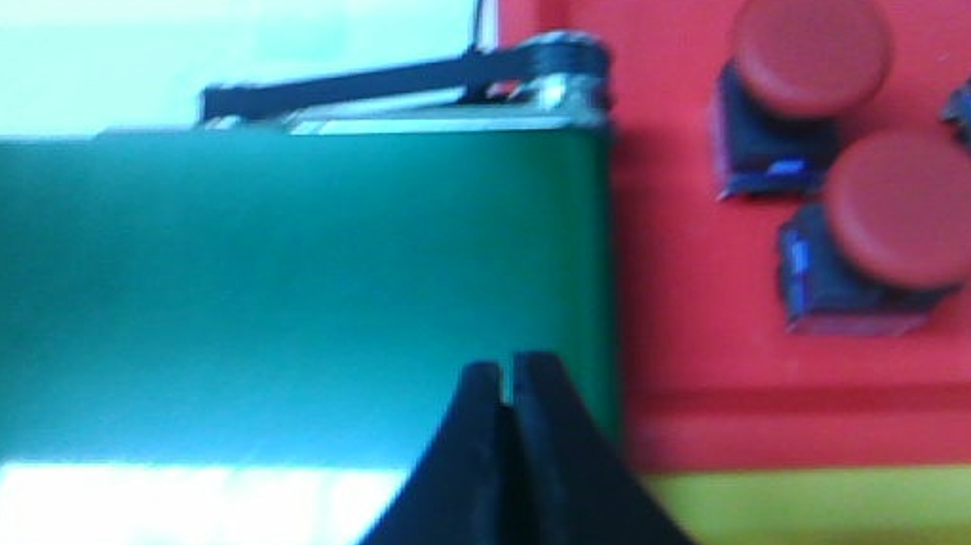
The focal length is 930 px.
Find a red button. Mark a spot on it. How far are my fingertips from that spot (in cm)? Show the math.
Where the fingertips would meet: pixel (527, 434), depth ~ 11.7 cm
Red button: pixel (913, 204), depth ~ 21.1 cm
Forward = object depth - fingertip depth = 21.1 - 11.7 = 9.4 cm
Right of the fingertips ~ 8.9 cm
Down from the fingertips ~ -2.6 cm
Straight-line distance = sqrt(forward**2 + right**2 + down**2) = sqrt(9.4**2 + 8.9**2 + (-2.6)**2) = 13.2 cm
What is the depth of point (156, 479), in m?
0.206
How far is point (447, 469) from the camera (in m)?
0.086
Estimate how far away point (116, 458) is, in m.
0.208
